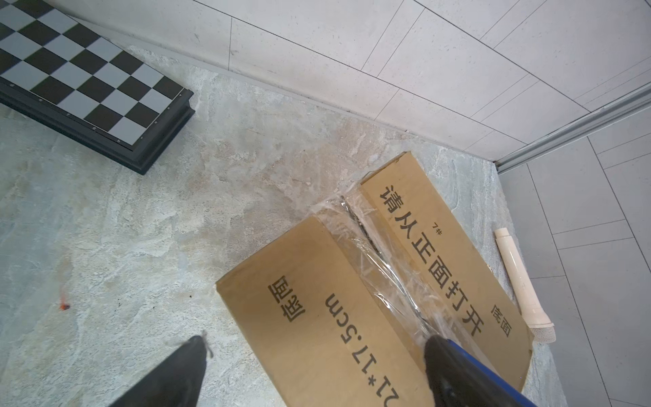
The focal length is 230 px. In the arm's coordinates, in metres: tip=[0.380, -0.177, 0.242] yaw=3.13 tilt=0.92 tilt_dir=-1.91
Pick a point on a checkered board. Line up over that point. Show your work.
Checkered board: at (80, 81)
Where the gripper would land: (280, 338)
Gap right in the picture: about -0.222 m
Gap up in the picture: about 0.259 m
Picture right, in the arm's axes = (cos(yaw), sin(yaw)) = (cos(3.13), sin(3.13)) = (-1.000, 0.012)
Picture up, in the arm's axes = (-sin(yaw), cos(yaw)) = (-0.012, -1.000)
Move = gap right * picture right + gap up * picture up = -0.222 * (-1.000, 0.012) + 0.259 * (-0.012, -1.000) = (0.219, -0.262) m
Goal = tip + move = (0.380, -0.177) + (0.219, -0.262) = (0.599, -0.439) m
Length of the move = sqrt(0.219^2 + (-0.262)^2) = 0.341 m
Already lined up (within 0.02 m)? 0.341 >= 0.02, so no
